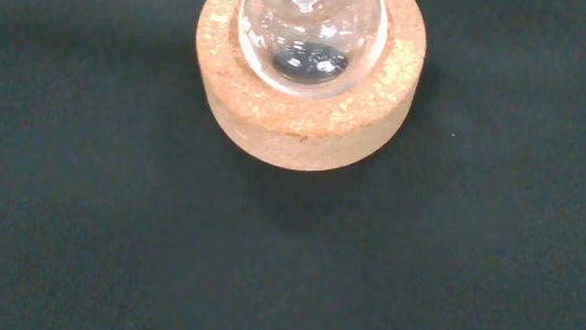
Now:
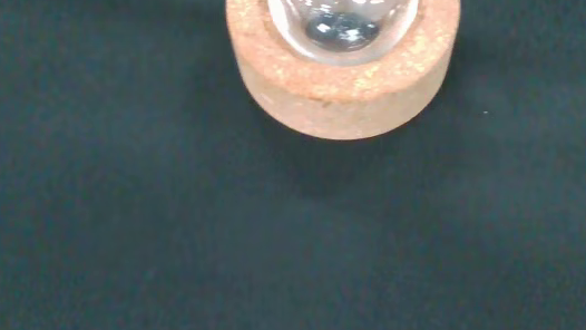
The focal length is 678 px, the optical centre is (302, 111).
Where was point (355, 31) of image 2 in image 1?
[326, 63]
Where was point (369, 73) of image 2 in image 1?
[343, 105]
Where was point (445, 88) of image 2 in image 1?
[412, 112]
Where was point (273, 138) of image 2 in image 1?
[248, 173]
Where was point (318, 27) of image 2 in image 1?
[289, 62]
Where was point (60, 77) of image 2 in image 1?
[24, 122]
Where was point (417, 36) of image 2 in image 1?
[387, 66]
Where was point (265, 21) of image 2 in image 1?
[237, 58]
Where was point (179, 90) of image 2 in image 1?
[150, 130]
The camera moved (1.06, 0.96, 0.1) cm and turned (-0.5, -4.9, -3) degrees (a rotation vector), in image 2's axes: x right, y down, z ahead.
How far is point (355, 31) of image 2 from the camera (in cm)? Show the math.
In image 1: (326, 63)
Lens distortion: small
With the camera's turn undone = (326, 63) rotated by (0.5, 4.9, 3) degrees = (387, 60)
Disparity in x = 387 - 355 = 32 px
Pixels from centre = 387 - 302 = 85 px
Depth = (focal length · move right - pixels from centre · move ahead) / disparity = (678 · 1.06 - 85 · 0.1) / 32 = (718.68 - 8.5) / 32 = 710.18 / 32 = 22.2 cm
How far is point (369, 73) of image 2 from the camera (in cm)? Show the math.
In image 1: (343, 105)
Lens distortion: small
With the camera's turn undone = (343, 105) rotated by (0.5, 4.9, 3) degrees = (402, 103)
Disparity in x = 402 - 369 = 33 px
Pixels from centre = 402 - 302 = 100 px
Depth = (focal length · move right - pixels from centre · move ahead) / disparity = (678 · 1.06 - 100 · 0.1) / 33 = (718.68 - 10) / 33 = 708.68 / 33 = 21.5 cm
